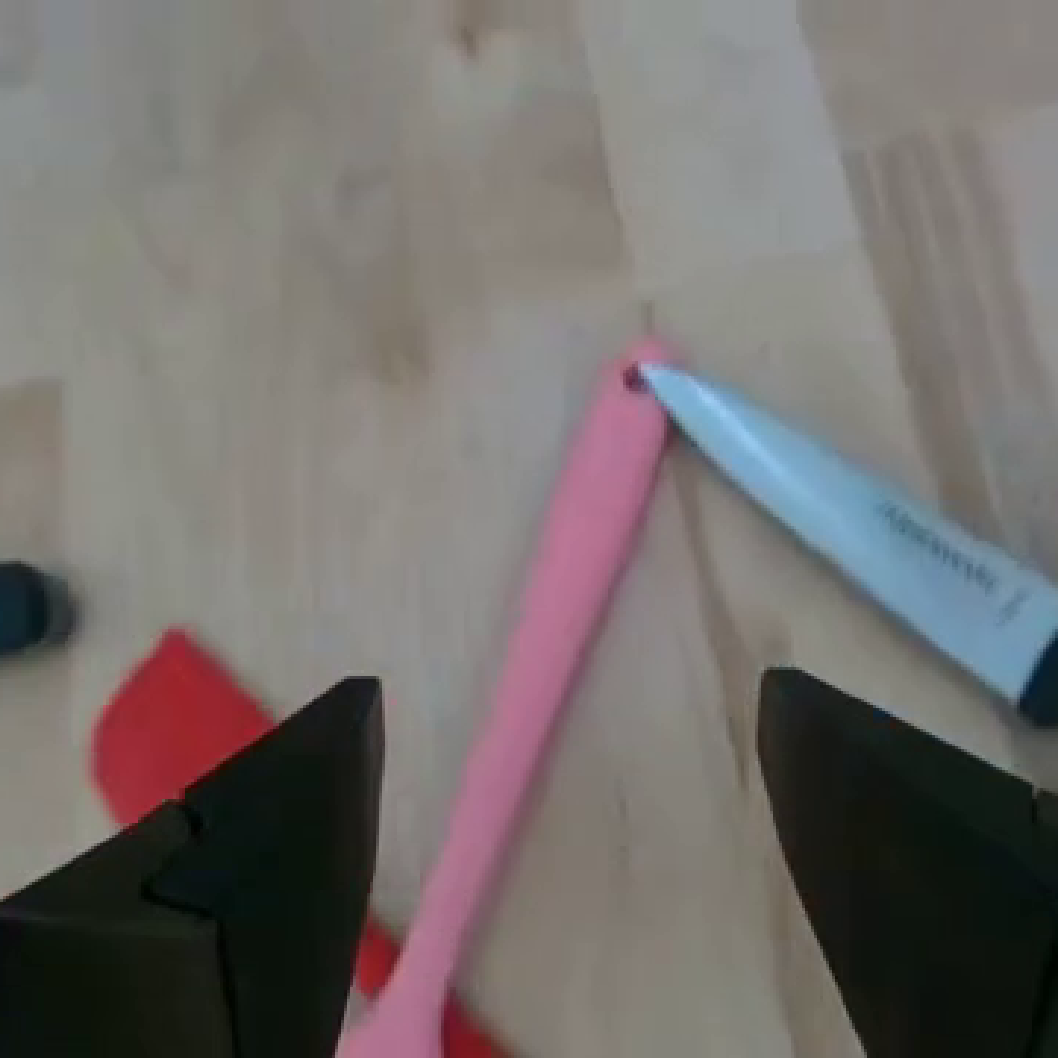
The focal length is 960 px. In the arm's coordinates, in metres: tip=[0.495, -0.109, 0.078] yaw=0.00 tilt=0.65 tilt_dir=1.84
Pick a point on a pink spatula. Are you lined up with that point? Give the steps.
Pink spatula: at (542, 621)
Where the gripper would land if it went straight down: (609, 746)
Offset right in the image ≈ -0.012 m
Offset up in the image ≈ 0.023 m
Image right, in the arm's axes = (cos(yaw), sin(yaw)) = (cos(0.00), sin(0.00)) = (1.000, 0.000)
Image up, in the arm's axes = (-sin(yaw), cos(yaw)) = (0.000, 1.000)
Move = offset right × image right + offset up × image up = -0.012 × (1.000, 0.000) + 0.023 × (0.000, 1.000) = (-0.012, 0.023) m
Target = tip + move = (0.495, -0.109) + (-0.012, 0.023) = (0.483, -0.086) m
Distance to move = √((-0.012)² + 0.023²) = 0.026 m
Lined up (within 0.02 m)? 0.026 ≥ 0.02, so no
